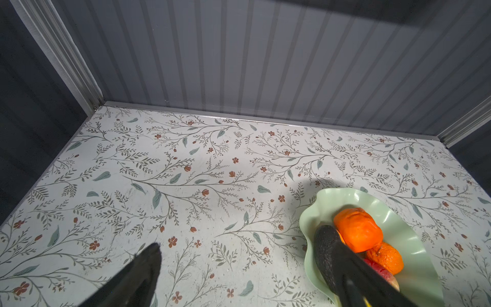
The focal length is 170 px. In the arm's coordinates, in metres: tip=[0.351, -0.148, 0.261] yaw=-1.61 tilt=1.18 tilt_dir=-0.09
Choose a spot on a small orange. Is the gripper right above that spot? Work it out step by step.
Small orange: pixel (384, 255)
Spot straight below the gripper: (225, 292)
Error right in the picture ~ 0.271 m
Error up in the picture ~ 0.045 m
Picture right, in the arm's axes = (cos(yaw), sin(yaw)) = (cos(-1.61), sin(-1.61)) = (-0.039, -0.999)
Picture up, in the arm's axes = (-sin(yaw), cos(yaw)) = (0.999, -0.039)
Move = error right * picture right + error up * picture up = 0.271 * (-0.039, -0.999) + 0.045 * (0.999, -0.039) = (0.034, -0.272) m
New position = tip + move = (0.351, -0.148) + (0.034, -0.272) = (0.385, -0.420) m
Length of the move = sqrt(0.034**2 + (-0.272)**2) = 0.274 m
Lined up (within 0.02 m)? 0.274 >= 0.02, so no
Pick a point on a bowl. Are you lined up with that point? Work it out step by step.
Bowl: pixel (418, 279)
Spot straight below the gripper: (225, 292)
Error right in the picture ~ 0.322 m
Error up in the picture ~ 0.013 m
Picture right, in the arm's axes = (cos(yaw), sin(yaw)) = (cos(-1.61), sin(-1.61)) = (-0.039, -0.999)
Picture up, in the arm's axes = (-sin(yaw), cos(yaw)) = (0.999, -0.039)
Move = error right * picture right + error up * picture up = 0.322 * (-0.039, -0.999) + 0.013 * (0.999, -0.039) = (0.000, -0.322) m
New position = tip + move = (0.351, -0.148) + (0.000, -0.322) = (0.351, -0.470) m
Length of the move = sqrt(0.000**2 + (-0.322)**2) = 0.322 m
Lined up (within 0.02 m)? 0.322 >= 0.02, so no
